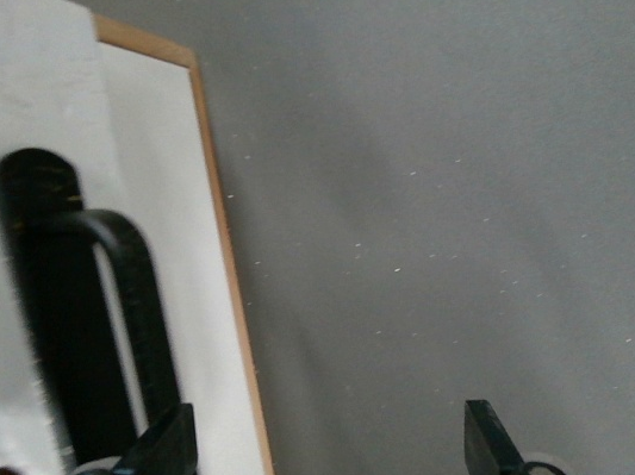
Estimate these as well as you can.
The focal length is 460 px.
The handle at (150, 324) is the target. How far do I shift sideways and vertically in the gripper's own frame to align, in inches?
You'd move 2.7 inches to the left and 1.4 inches up.

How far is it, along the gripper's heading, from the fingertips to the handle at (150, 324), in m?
Still 0.010 metres.

